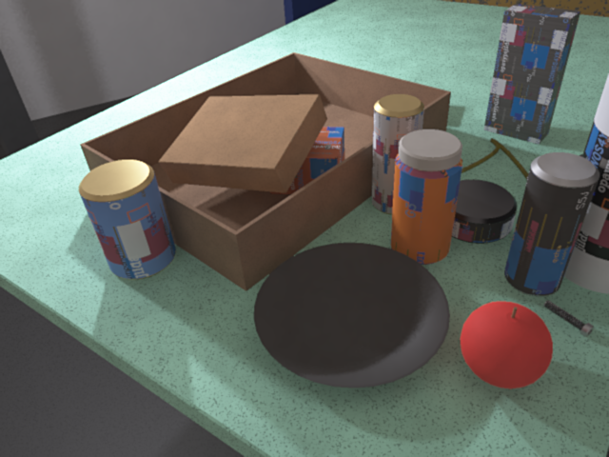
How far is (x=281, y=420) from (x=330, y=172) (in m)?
0.27

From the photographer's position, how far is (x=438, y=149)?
0.46 m

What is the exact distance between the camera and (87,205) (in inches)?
19.18

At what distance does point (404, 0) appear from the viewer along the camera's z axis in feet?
4.44

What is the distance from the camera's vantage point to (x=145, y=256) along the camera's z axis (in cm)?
52.3

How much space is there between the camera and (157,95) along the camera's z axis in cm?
94.1

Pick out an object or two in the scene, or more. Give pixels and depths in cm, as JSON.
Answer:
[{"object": "plate", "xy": [351, 315], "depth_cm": 47.8}, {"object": "can", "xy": [387, 137], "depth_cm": 54.1}, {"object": "box", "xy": [529, 70], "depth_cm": 67.0}]

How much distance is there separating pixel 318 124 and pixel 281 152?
8.5 centimetres

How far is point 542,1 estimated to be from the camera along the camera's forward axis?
1196 mm

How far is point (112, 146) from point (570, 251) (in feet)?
1.83

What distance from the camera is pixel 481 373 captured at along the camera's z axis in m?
0.39

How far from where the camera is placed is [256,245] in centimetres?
50.1

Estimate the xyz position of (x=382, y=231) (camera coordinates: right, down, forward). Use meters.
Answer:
(0.090, 0.004, 0.582)

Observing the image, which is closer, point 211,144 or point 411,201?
point 411,201

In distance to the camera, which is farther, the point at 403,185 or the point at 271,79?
the point at 271,79

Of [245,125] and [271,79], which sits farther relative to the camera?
[271,79]

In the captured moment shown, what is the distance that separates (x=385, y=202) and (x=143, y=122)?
1.156ft

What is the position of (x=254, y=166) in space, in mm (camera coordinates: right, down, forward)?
(-54, -68, 547)
